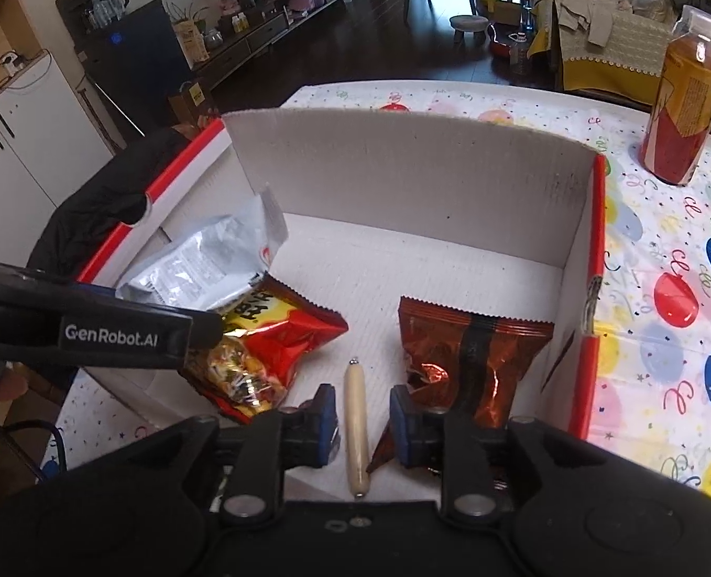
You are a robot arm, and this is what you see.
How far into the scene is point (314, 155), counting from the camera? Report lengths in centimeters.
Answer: 28.8 cm
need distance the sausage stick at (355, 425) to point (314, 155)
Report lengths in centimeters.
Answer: 19.8 cm
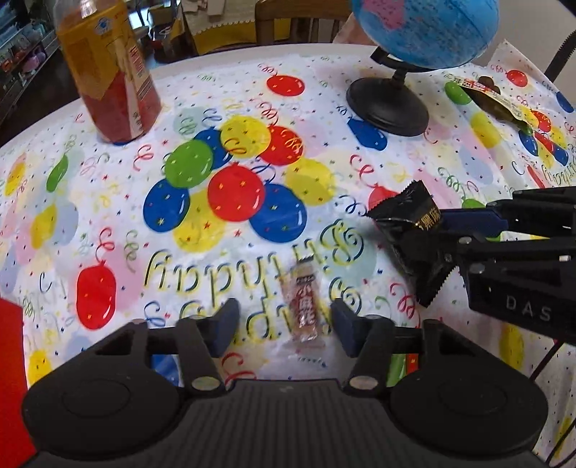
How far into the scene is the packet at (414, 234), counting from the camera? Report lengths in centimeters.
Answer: 14.8 cm
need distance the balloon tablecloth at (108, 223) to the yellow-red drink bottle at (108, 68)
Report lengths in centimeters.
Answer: 13.3 cm
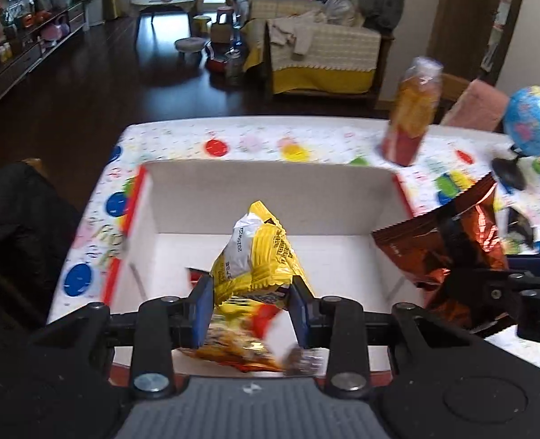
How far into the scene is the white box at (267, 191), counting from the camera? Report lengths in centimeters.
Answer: 37.4 cm
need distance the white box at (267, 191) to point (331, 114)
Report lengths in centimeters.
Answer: 187.0 cm
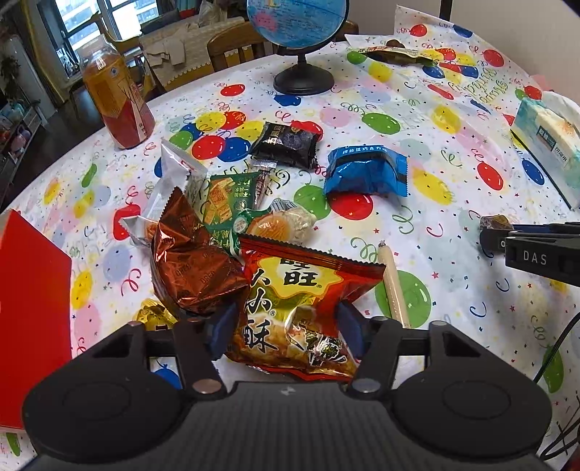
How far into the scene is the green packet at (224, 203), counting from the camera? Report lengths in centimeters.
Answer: 24.2 cm
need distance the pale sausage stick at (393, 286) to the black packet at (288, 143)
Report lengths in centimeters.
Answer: 17.5 cm
